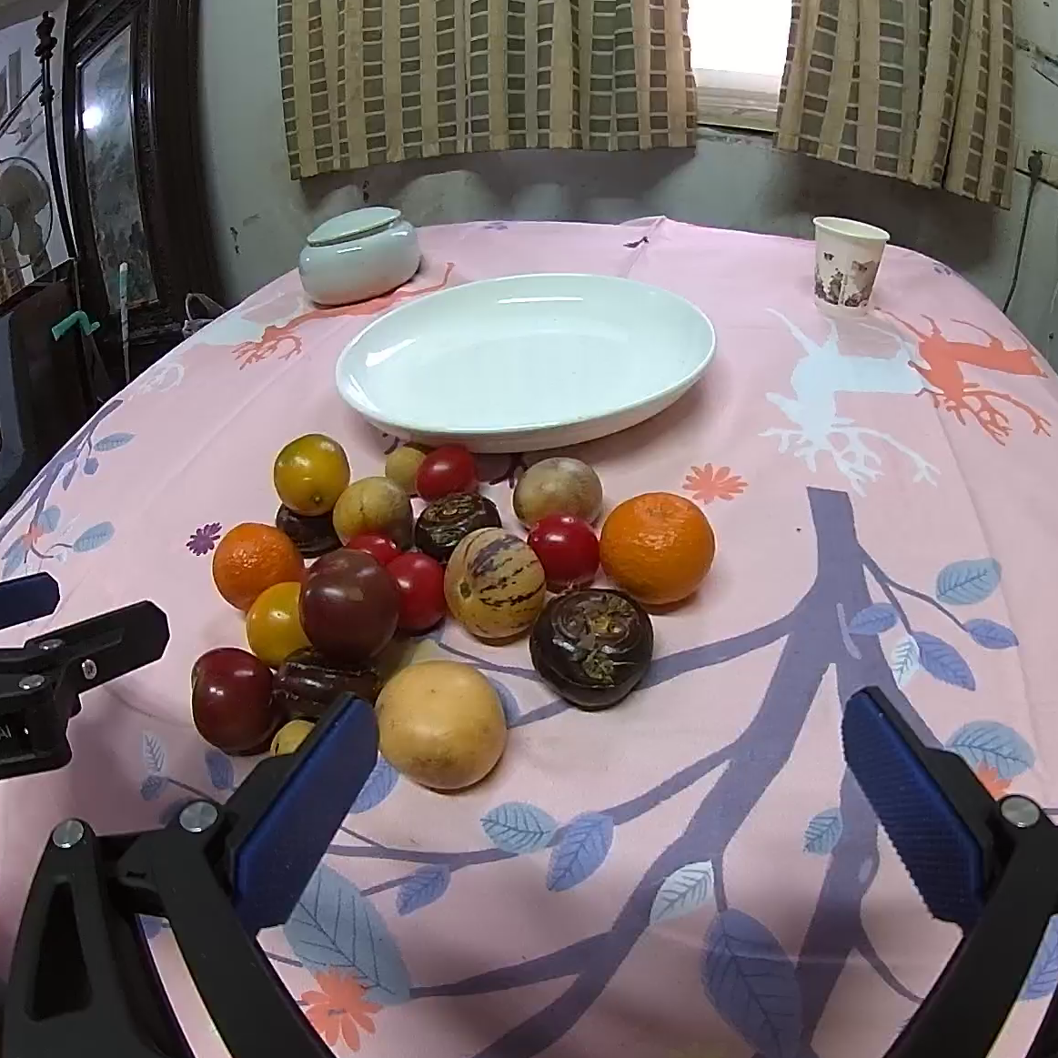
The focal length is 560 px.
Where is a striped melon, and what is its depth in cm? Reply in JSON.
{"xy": [495, 581], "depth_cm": 20.0}
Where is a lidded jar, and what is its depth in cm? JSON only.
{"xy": [358, 256], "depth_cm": 47.7}
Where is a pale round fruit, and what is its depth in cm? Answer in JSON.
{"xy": [440, 736], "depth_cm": 16.1}
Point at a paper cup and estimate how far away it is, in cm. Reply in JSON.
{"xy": [848, 267], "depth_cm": 42.6}
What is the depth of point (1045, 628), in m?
0.207
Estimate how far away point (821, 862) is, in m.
0.151
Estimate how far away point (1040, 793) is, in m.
0.153
